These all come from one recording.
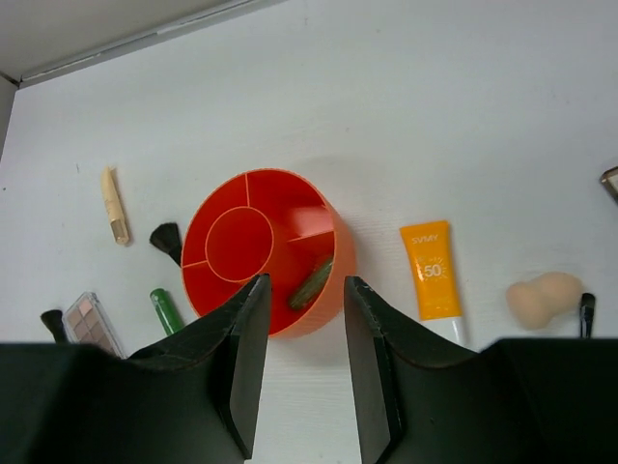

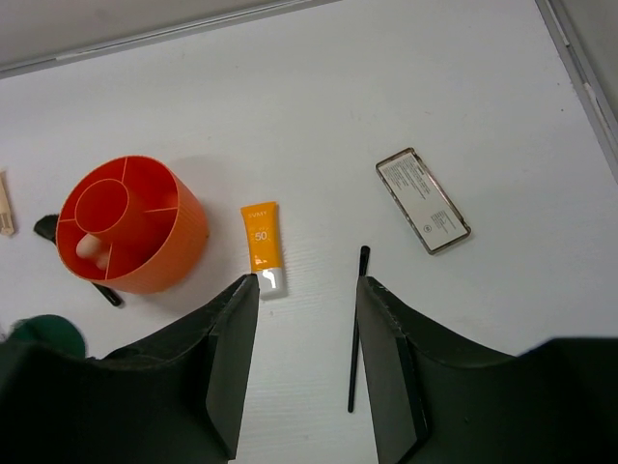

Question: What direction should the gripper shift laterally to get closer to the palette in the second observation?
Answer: right

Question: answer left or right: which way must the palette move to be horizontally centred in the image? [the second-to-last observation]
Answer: right

